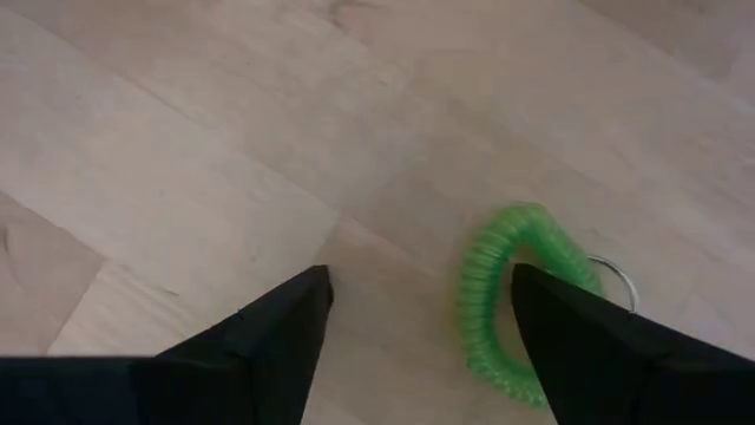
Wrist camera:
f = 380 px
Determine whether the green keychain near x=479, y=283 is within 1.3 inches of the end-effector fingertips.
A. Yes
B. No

A. Yes

